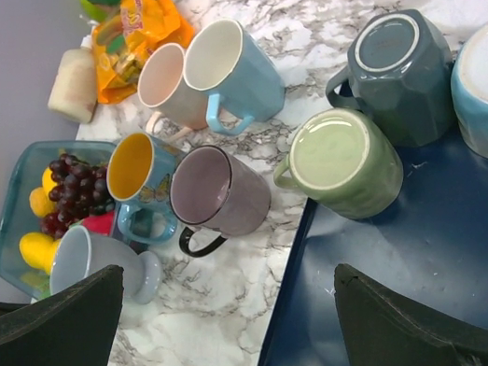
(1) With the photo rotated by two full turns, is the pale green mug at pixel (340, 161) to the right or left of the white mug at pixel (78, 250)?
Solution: right
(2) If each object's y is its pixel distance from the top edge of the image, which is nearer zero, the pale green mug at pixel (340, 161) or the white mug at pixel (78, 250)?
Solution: the pale green mug
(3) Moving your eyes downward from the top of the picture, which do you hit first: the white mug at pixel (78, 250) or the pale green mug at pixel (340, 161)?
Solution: the pale green mug
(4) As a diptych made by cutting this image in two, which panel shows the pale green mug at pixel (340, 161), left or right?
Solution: right
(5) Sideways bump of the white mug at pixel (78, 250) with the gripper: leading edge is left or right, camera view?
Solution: left
